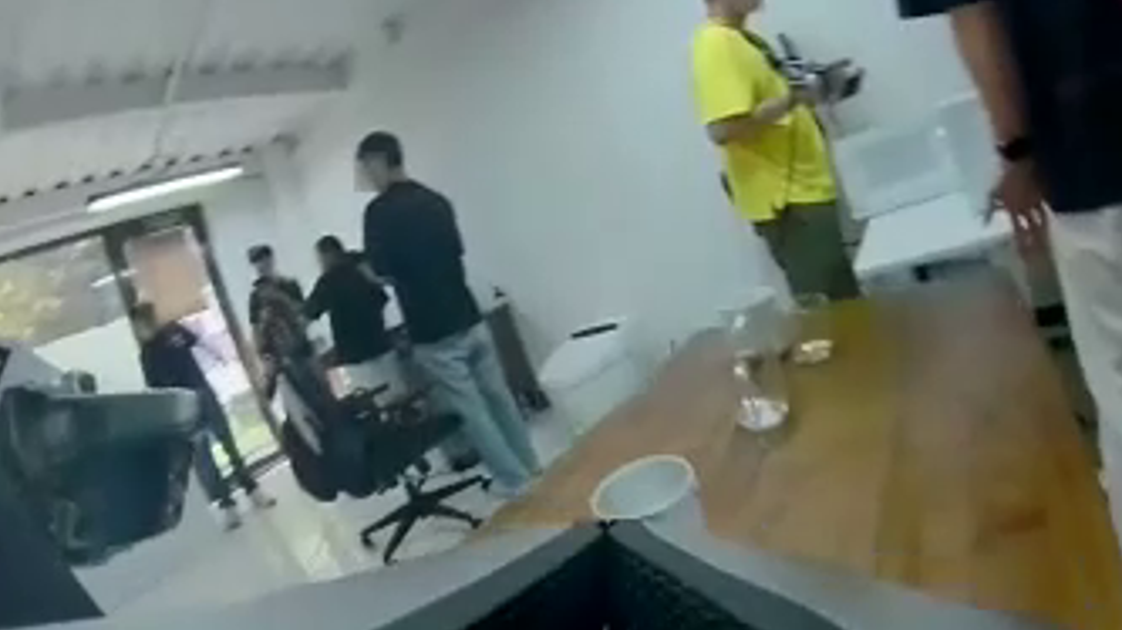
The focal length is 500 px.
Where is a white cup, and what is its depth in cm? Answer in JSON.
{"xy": [638, 490], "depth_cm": 36.0}
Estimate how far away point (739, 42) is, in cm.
149.3
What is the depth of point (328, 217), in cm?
445.3
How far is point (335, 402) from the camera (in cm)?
184.1
